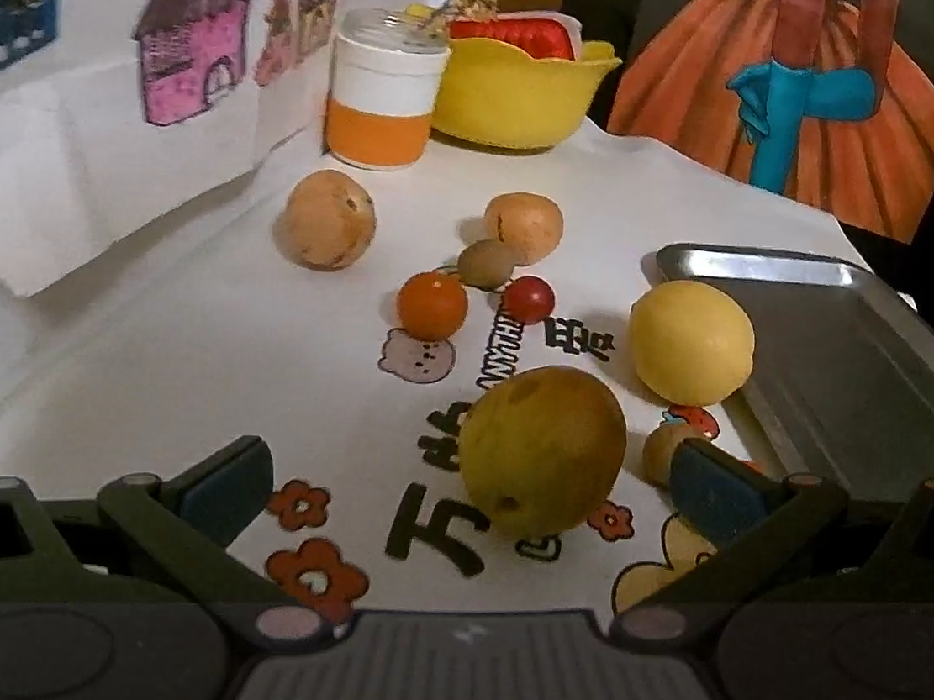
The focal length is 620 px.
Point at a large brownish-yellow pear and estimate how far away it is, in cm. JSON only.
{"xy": [545, 453], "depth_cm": 17.5}
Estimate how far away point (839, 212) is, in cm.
90.5
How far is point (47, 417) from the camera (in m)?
0.186
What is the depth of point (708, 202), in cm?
54.3
